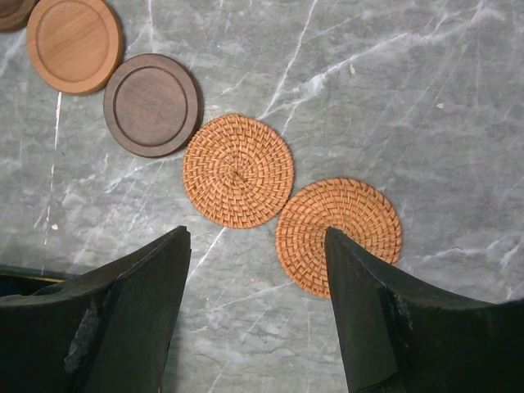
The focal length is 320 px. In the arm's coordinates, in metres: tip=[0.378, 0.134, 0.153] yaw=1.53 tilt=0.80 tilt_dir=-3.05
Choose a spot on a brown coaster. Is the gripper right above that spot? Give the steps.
Brown coaster: pixel (348, 205)
Going straight down, the gripper lands at: (283, 203)
Error right in the image ≈ 0.055 m
Error up in the image ≈ -0.001 m
Image right, in the arm's axes = (cos(yaw), sin(yaw)) = (cos(1.53), sin(1.53)) = (0.041, 0.999)
Image up, in the arm's axes = (-sin(yaw), cos(yaw)) = (-0.999, 0.041)
Move = error right × image right + error up × image up = 0.055 × (0.041, 0.999) + (-0.001) × (-0.999, 0.041) = (0.003, 0.055) m
New position = tip + move = (0.378, 0.134) + (0.003, 0.055) = (0.381, 0.189) m
Distance to move = √(0.003² + 0.055²) = 0.055 m
Lined up (within 0.02 m)? 0.055 ≥ 0.02, so no
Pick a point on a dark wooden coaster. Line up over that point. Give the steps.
Dark wooden coaster: pixel (15, 15)
Going straight down, the gripper lands at: (283, 203)
Error right in the image ≈ -0.242 m
Error up in the image ≈ 0.165 m
Image right, in the arm's axes = (cos(yaw), sin(yaw)) = (cos(1.53), sin(1.53)) = (0.041, 0.999)
Image up, in the arm's axes = (-sin(yaw), cos(yaw)) = (-0.999, 0.041)
Move = error right × image right + error up × image up = -0.242 × (0.041, 0.999) + 0.165 × (-0.999, 0.041) = (-0.175, -0.235) m
New position = tip + move = (0.378, 0.134) + (-0.175, -0.235) = (0.203, -0.101) m
Distance to move = √((-0.175)² + (-0.235)²) = 0.293 m
Lined up before the move (within 0.02 m)? 0.293 ≥ 0.02, so no
